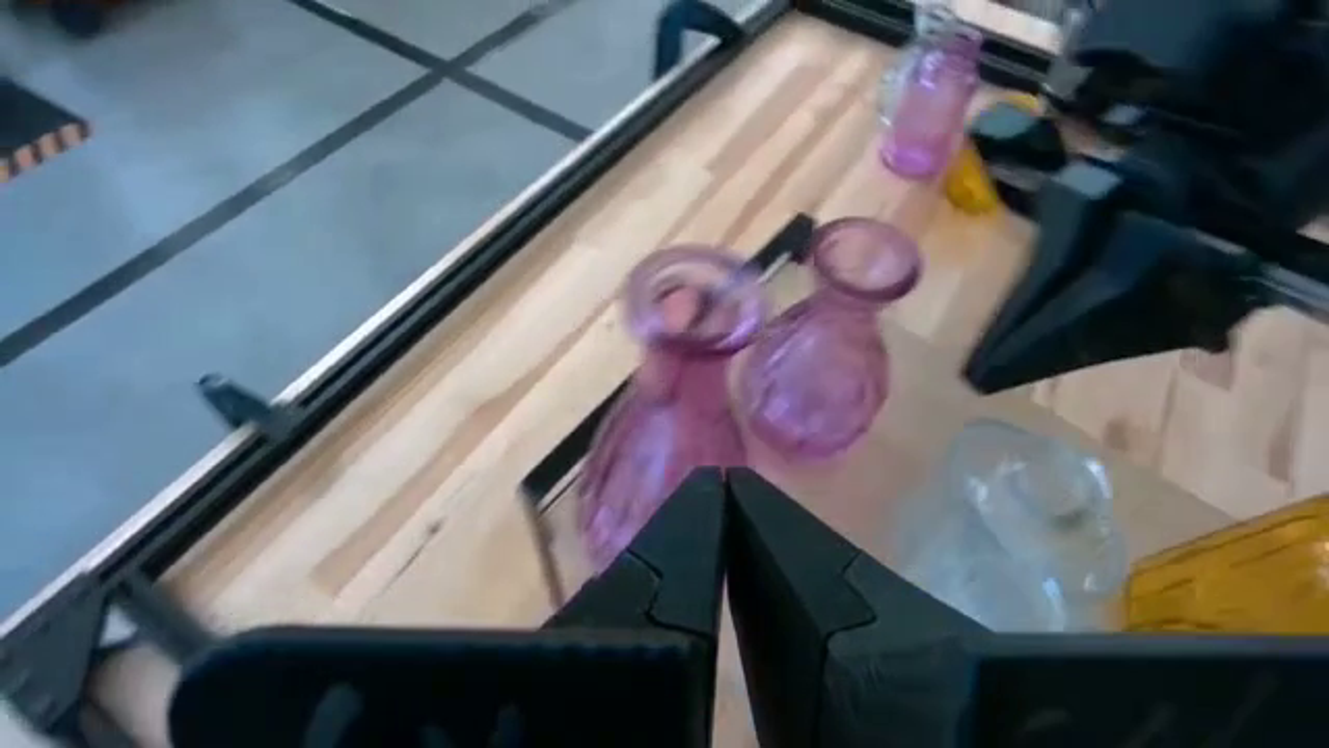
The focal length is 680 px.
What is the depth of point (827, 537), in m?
0.08
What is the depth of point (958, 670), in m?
0.04
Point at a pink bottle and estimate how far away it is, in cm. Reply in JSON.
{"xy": [815, 370], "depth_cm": 24.4}
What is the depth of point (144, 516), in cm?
39.9
